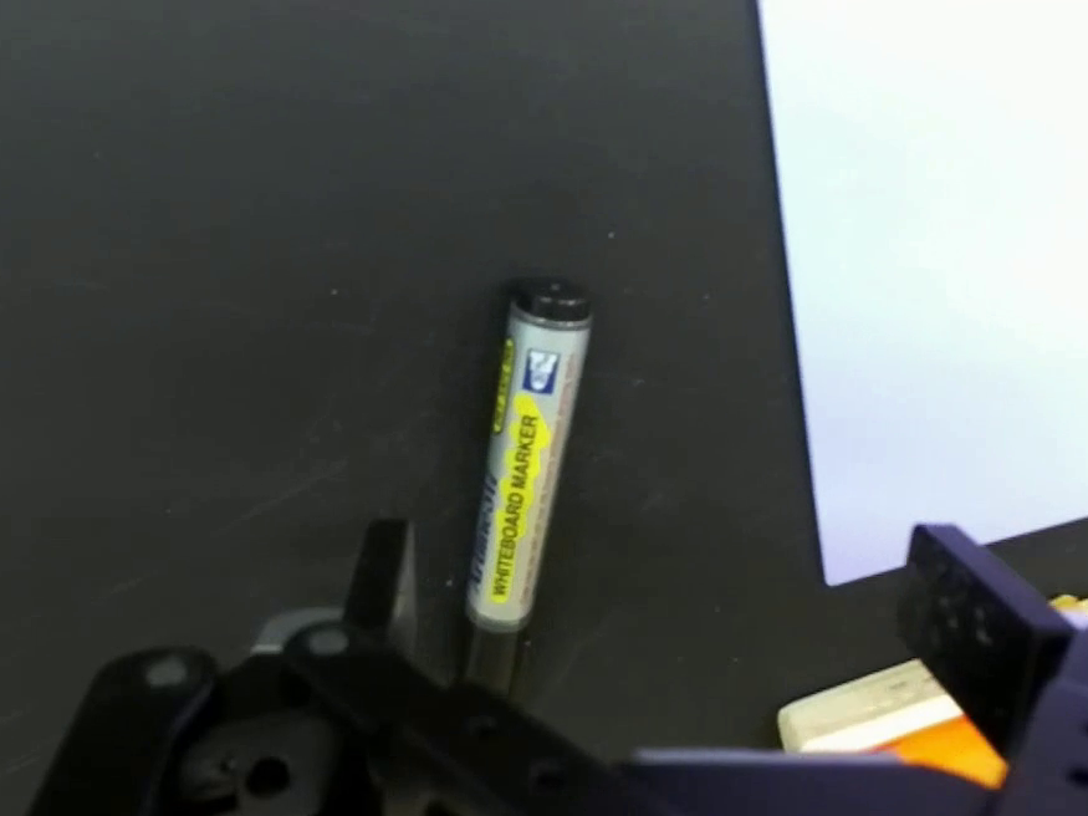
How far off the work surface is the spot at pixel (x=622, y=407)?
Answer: Around 0.0 cm
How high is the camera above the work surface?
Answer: Around 20.6 cm
